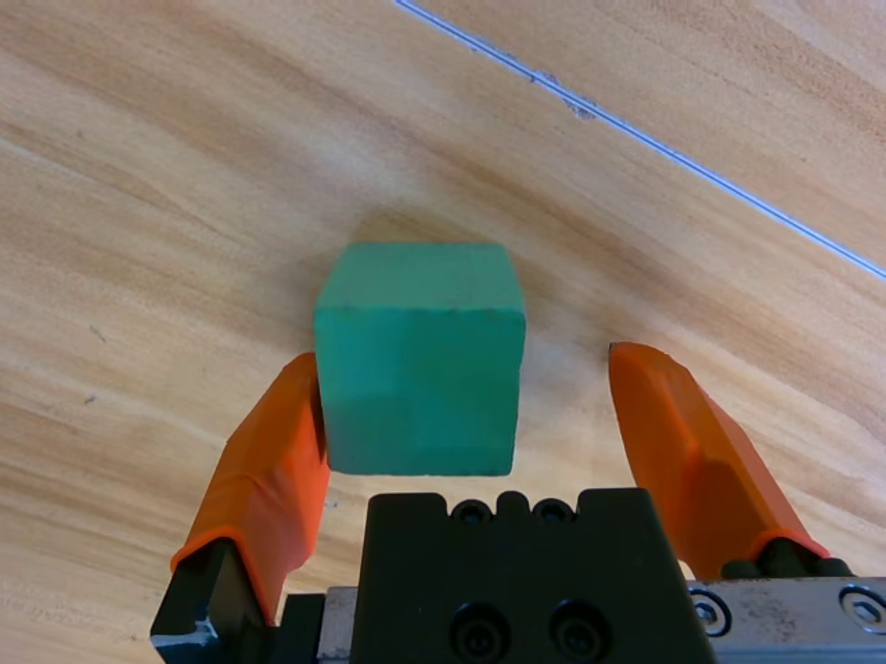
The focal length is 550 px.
### Please work out how wide the green cube is. Don't use digits.
Forty millimetres

### For this image, determine the depth of the green cube. Don't use digits.
One hundred six millimetres

